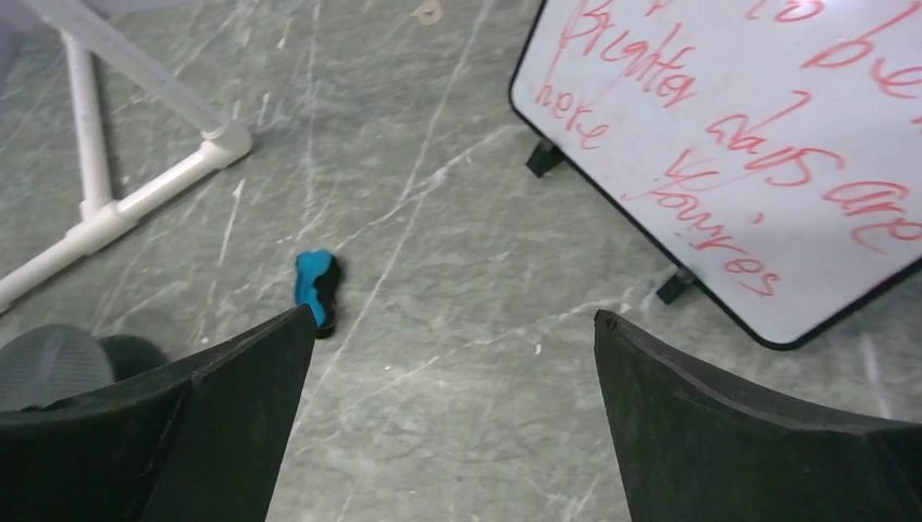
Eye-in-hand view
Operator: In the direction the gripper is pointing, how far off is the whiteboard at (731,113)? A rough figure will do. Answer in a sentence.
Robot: The whiteboard at (731,113) lies ahead of the gripper tips, along the gripper axis, by 17cm.
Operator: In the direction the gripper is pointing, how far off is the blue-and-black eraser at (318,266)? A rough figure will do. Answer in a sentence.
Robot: The blue-and-black eraser at (318,266) lies ahead of the gripper tips, along the gripper axis, by 19cm.
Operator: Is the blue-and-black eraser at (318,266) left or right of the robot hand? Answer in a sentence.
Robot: Relative to the gripper, the blue-and-black eraser at (318,266) is on the left.
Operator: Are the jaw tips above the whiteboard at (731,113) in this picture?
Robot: No.
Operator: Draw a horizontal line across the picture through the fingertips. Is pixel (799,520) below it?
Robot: Yes.
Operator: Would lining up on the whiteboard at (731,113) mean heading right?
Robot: Yes.
